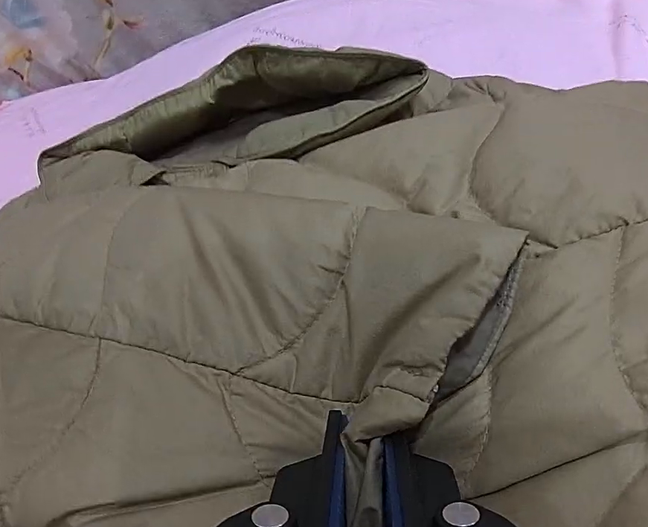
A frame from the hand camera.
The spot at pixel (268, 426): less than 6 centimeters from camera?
no

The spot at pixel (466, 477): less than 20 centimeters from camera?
yes

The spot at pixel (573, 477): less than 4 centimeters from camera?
no

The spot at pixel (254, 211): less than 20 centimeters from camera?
yes

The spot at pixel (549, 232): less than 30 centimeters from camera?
yes

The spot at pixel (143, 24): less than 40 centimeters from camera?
no

